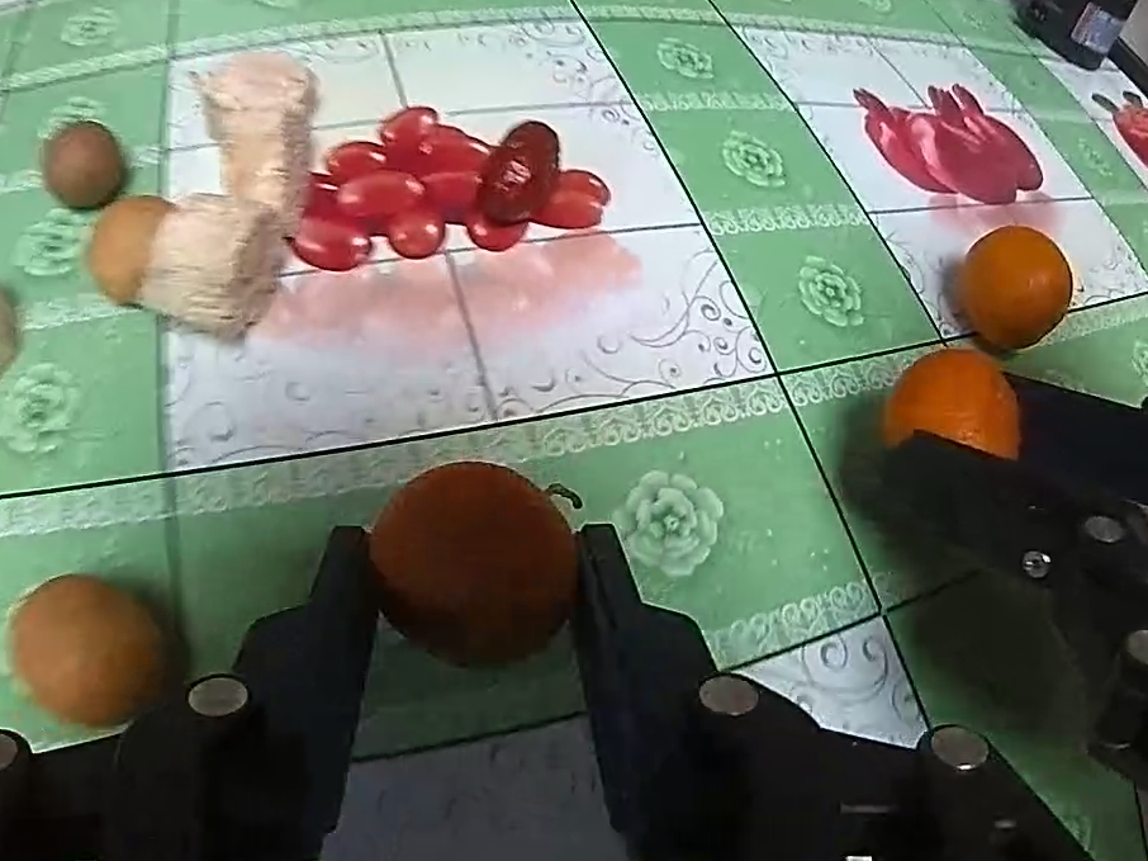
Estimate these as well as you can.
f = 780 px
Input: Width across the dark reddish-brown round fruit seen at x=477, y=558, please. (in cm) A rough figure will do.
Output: 3
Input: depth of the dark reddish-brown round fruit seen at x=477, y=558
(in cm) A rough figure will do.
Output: 10
